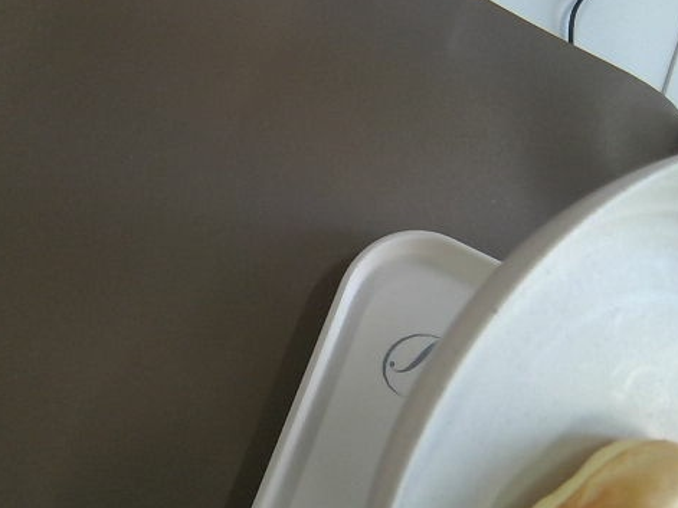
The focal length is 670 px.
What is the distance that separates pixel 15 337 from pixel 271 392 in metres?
0.093

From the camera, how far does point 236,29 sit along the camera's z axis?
272mm

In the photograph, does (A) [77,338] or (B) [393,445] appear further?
(A) [77,338]

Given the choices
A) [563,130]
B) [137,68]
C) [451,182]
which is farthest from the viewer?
[563,130]

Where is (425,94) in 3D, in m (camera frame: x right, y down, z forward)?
(0.037, -0.069, 0.291)

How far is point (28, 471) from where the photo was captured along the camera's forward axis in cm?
22.2

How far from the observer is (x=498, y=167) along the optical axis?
0.968 feet

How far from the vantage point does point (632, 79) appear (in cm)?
32.4

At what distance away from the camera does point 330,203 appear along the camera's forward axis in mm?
270

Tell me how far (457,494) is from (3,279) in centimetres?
16.8

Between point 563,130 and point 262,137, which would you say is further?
point 563,130

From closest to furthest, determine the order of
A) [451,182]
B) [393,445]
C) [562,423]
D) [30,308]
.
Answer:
[393,445]
[562,423]
[30,308]
[451,182]

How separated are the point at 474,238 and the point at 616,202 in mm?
109

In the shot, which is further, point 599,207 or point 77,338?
point 77,338

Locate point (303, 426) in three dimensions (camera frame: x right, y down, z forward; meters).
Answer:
(-0.013, 0.064, 0.246)

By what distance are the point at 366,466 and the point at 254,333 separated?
0.066 m

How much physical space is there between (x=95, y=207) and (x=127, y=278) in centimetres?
2.9

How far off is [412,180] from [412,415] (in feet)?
0.475

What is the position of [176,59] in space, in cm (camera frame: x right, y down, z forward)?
(-6.4, -7.7, 26.2)

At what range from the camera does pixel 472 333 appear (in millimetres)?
160

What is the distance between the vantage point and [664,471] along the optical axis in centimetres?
18.8

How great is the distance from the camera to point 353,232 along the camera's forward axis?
10.66 inches

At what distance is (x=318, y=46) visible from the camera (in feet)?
0.921
